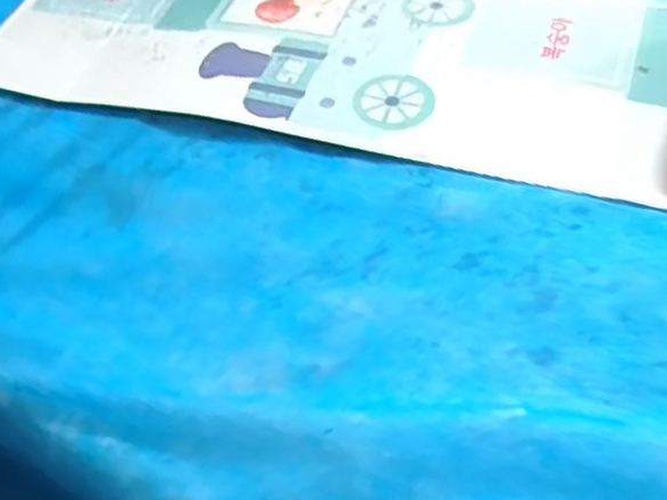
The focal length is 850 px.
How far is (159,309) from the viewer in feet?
1.180

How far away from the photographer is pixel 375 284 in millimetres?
352

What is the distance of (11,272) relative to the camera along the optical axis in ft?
1.250

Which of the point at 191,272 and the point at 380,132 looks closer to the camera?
the point at 191,272

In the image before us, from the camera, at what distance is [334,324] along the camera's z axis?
339 millimetres

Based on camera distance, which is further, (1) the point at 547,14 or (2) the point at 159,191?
(1) the point at 547,14

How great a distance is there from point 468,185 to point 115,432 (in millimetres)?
183

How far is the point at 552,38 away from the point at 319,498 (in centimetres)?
27.7

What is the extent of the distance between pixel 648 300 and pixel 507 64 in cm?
15.6

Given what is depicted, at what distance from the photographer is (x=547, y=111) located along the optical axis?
0.409 metres

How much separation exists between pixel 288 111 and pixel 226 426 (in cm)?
17.3

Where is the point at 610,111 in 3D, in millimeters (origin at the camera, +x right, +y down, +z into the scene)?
(134, -67, 406)

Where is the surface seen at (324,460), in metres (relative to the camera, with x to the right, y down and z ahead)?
(-0.003, 0.074, 0.294)

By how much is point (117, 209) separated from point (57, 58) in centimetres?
12.2

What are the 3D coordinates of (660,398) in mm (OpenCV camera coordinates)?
(121, 55, 307)

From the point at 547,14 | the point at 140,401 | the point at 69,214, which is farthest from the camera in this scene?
the point at 547,14

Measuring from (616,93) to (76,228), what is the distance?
0.267 metres

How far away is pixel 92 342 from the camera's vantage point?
34.8cm

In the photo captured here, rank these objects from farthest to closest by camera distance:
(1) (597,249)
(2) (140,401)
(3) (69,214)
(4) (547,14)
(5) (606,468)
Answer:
(4) (547,14), (3) (69,214), (1) (597,249), (2) (140,401), (5) (606,468)

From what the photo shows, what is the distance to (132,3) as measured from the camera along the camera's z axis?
50.7 cm

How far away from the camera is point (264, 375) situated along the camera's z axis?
32.5 cm

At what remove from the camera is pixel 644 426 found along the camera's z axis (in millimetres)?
289

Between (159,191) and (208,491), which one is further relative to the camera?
(159,191)
